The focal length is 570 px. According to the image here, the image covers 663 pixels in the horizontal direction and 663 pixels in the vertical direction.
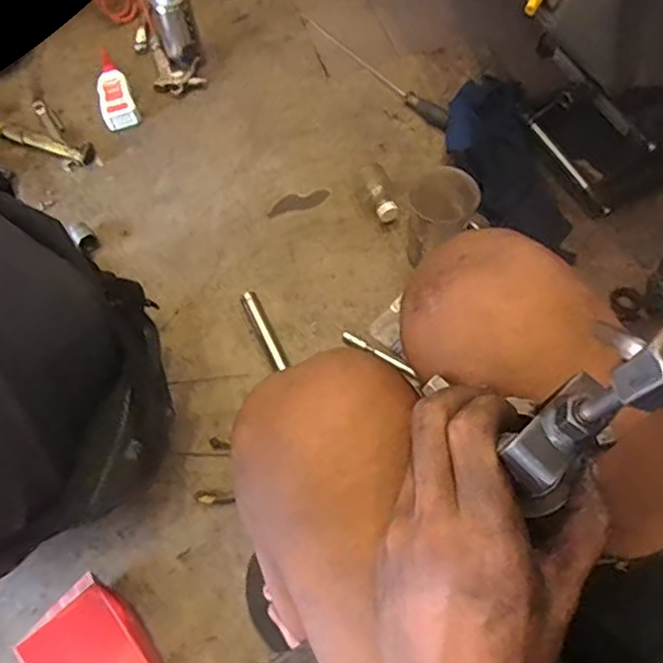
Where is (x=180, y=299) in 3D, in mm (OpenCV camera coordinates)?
(-223, -47, 848)

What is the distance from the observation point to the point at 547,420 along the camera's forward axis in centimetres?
20.7

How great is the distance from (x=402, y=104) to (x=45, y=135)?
2.078 ft

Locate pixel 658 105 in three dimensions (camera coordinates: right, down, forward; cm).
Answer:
(42.9, -29.6, 75.1)

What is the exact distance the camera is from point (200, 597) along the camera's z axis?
0.667 m

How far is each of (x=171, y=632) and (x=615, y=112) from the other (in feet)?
2.804

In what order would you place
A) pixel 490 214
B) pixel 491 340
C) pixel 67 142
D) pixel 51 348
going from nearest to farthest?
pixel 491 340, pixel 51 348, pixel 490 214, pixel 67 142

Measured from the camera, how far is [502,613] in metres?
0.211

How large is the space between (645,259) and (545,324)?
72.6 cm

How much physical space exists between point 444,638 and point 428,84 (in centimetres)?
103.1

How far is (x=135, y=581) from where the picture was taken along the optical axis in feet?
2.209

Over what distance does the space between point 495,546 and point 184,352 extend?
649 mm

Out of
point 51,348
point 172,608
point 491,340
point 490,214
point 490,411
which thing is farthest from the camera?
point 490,214

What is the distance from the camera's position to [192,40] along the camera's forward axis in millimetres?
1040

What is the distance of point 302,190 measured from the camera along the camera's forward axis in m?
0.943

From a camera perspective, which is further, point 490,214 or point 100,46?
point 100,46

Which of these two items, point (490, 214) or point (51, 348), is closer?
point (51, 348)

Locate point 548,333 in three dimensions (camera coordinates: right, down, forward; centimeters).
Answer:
(10.2, 0.1, 27.1)

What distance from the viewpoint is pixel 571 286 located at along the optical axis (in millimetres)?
280

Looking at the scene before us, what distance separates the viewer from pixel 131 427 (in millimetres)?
599

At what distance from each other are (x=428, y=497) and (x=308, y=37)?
1.128 meters

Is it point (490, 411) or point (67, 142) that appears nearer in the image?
point (490, 411)

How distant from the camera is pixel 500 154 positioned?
912 millimetres
